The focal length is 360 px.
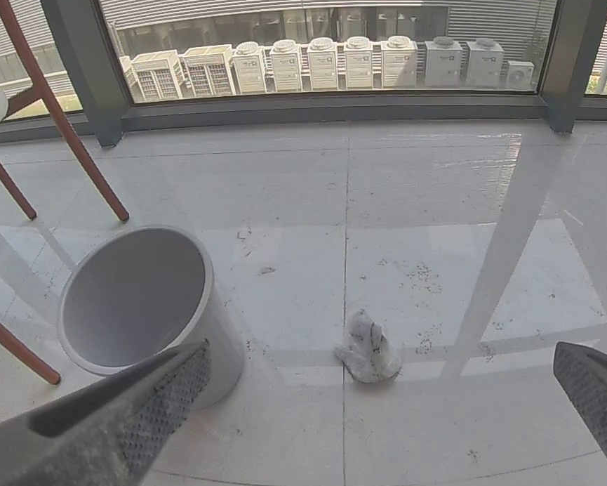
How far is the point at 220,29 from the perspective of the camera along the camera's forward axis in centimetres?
94.7

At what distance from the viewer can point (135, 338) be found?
62.4cm

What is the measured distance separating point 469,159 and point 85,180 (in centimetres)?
111.6

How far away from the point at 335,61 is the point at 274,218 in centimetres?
52.0

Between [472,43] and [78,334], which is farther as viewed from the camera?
[472,43]

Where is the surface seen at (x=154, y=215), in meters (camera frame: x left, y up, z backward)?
(0.376, 0.059, -0.907)

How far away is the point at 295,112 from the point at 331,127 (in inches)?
4.68

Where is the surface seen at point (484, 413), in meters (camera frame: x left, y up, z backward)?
(-0.274, -0.286, -0.518)

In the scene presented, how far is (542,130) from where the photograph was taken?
906 mm

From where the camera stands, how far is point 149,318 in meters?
0.65

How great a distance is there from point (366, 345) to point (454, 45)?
2.868 feet

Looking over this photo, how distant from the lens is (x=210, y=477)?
1.764 ft

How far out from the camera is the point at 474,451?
1.602ft

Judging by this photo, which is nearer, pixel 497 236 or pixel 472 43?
pixel 497 236

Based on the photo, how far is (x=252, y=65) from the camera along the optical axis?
1028mm

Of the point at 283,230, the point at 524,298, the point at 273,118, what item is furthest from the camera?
the point at 273,118

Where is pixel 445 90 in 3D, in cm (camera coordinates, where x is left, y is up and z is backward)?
(-43.8, 47.6, -100.5)

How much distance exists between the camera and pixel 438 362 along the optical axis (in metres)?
0.59

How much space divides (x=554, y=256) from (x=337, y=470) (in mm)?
587

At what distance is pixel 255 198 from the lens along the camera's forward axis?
89.5cm

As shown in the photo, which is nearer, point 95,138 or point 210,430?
point 210,430

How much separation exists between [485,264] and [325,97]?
27.06 inches

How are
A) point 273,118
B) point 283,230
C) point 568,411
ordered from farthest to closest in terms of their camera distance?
1. point 273,118
2. point 283,230
3. point 568,411
